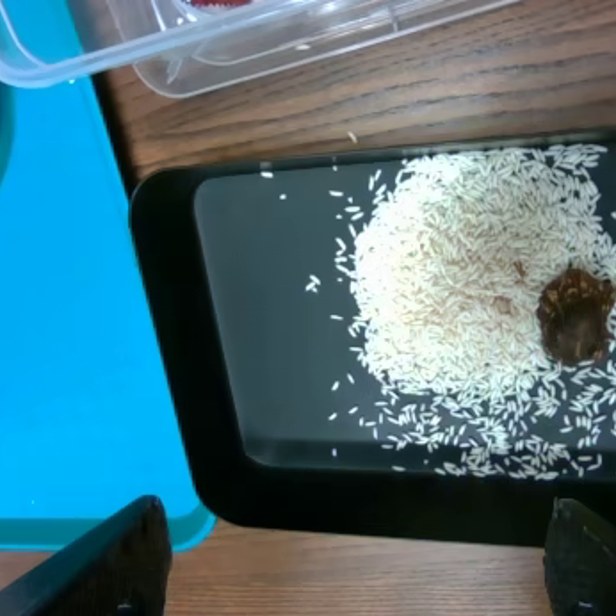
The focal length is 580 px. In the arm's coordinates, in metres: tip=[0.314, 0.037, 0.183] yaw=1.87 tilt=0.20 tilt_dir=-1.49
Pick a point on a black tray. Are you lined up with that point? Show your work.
Black tray: at (294, 472)
Going straight down, the gripper lands at: (437, 245)
Gap right in the image ≈ -0.074 m
Gap up in the image ≈ -0.138 m
Image right, in the arm's axes = (cos(yaw), sin(yaw)) = (cos(1.87), sin(1.87)) = (-0.295, 0.956)
Image up, in the arm's axes = (-sin(yaw), cos(yaw)) = (-0.956, -0.295)
Move = gap right × image right + gap up × image up = -0.074 × (-0.295, 0.956) + (-0.138) × (-0.956, -0.295) = (0.154, -0.030) m
Goal = tip + move = (0.314, 0.037) + (0.154, -0.030) = (0.468, 0.007) m
Length of the move = √(0.154² + (-0.030)²) = 0.157 m
Lined up (within 0.02 m)? 0.157 ≥ 0.02, so no
